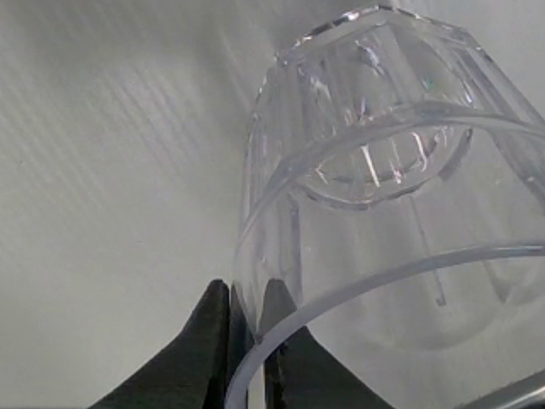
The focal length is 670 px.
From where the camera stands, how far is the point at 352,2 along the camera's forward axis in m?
0.198

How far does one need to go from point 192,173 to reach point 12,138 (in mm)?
57

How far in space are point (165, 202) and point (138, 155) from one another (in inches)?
0.79

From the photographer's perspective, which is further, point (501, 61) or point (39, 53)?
point (501, 61)

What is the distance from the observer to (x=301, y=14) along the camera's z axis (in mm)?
197

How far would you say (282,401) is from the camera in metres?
0.084

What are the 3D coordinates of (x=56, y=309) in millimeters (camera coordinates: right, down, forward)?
(-78, 38, 238)

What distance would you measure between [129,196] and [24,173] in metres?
0.034

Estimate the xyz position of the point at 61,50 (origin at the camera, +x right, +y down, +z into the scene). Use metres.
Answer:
(-0.060, -0.044, 0.189)

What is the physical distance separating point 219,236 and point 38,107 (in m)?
0.076

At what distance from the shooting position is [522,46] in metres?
0.218

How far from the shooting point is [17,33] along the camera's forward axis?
0.183 metres

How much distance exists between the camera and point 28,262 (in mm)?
224

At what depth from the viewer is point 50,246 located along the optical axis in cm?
22.3

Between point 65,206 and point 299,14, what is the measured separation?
96mm

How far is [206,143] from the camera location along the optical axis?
21.4 centimetres

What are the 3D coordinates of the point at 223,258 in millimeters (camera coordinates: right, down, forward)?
(-18, 20, 240)

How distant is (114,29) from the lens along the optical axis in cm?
18.8

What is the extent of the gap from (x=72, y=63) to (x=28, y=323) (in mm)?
101
